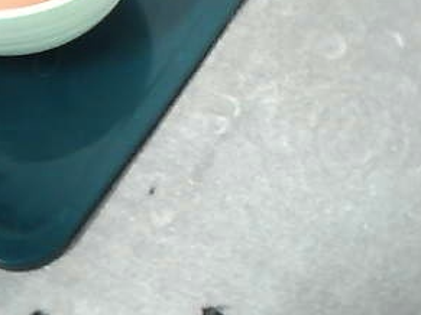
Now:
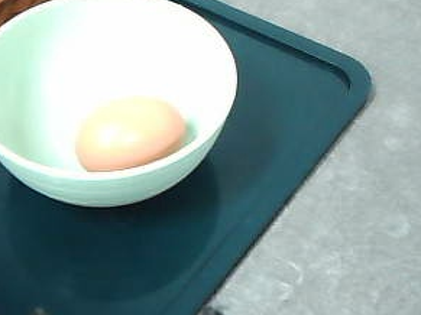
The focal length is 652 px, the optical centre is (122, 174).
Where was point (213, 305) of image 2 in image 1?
[149, 146]
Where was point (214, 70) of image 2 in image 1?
out of view
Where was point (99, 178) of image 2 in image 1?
[10, 16]
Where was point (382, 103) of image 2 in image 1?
out of view
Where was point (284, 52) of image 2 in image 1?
out of view
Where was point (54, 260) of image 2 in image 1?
out of view
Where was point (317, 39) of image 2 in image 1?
out of view
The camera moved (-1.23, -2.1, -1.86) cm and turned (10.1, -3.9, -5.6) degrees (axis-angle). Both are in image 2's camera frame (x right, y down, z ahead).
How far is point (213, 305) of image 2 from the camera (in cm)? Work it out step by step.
Same point in image 1: (149, 146)
Lens distortion: small
With the camera's turn undone = (149, 146) rotated by (-10.1, 3.9, 5.6) degrees = (191, 267)
Disparity in y = 267 - 305 = -38 px
Pixels from centre = 267 - 174 = 93 px
Depth = (focal length * move down - pixels from centre * move ahead) / disparity = (652 * (-2.1) - 93 * (-1.86)) / (-38) = (-1369.2 - (-172.98)) / (-38) = -1196.22 / (-38) = 31.5 cm
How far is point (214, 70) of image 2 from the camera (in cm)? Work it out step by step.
Same point in image 1: out of view, so can't triangulate
Depth ≈ 33.4 cm
